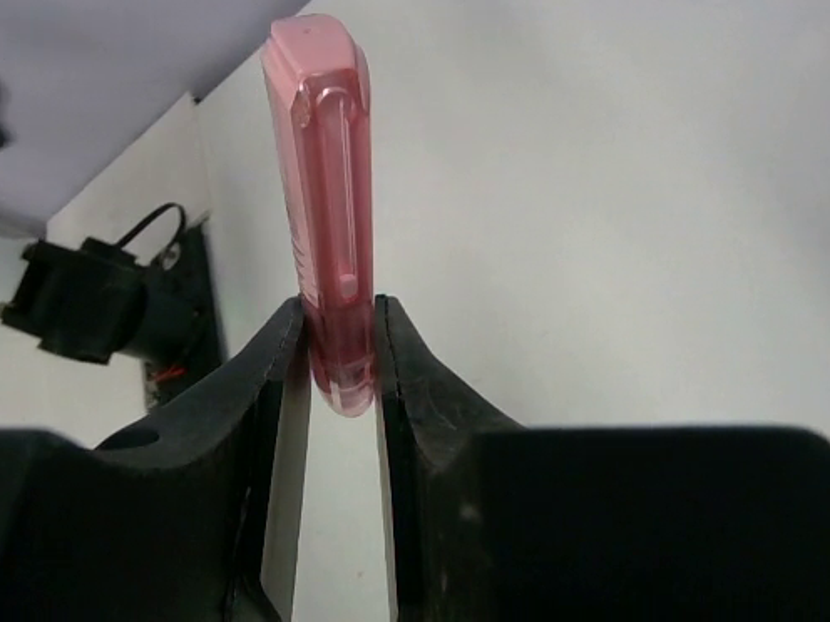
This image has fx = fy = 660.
To pick up the pink marker near column 315, row 66, how wide is it across? I need it in cm. Answer: 1.4
